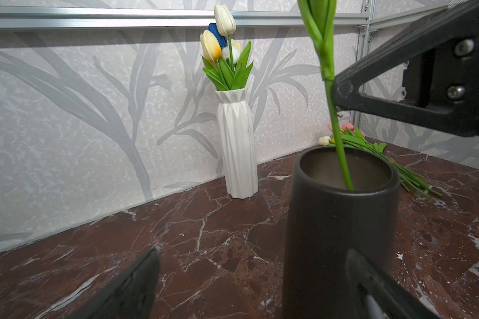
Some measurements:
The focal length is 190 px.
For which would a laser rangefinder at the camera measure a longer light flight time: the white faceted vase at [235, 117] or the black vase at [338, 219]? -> the white faceted vase
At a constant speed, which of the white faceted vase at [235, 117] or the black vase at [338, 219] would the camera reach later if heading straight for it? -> the white faceted vase
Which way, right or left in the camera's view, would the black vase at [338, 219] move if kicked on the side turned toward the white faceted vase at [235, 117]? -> right
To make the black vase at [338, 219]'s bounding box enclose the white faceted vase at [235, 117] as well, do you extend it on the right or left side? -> left
